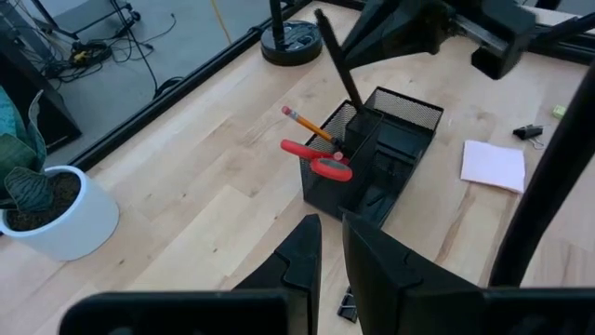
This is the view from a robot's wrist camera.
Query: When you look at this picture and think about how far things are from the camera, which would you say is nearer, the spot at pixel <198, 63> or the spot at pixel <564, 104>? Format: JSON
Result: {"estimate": "spot at pixel <564, 104>"}
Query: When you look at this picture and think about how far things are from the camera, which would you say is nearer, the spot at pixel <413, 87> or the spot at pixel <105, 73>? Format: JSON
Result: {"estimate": "spot at pixel <413, 87>"}
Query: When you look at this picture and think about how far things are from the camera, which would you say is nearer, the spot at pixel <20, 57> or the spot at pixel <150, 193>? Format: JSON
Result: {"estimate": "spot at pixel <150, 193>"}
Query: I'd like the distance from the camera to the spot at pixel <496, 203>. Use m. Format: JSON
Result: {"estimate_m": 0.382}
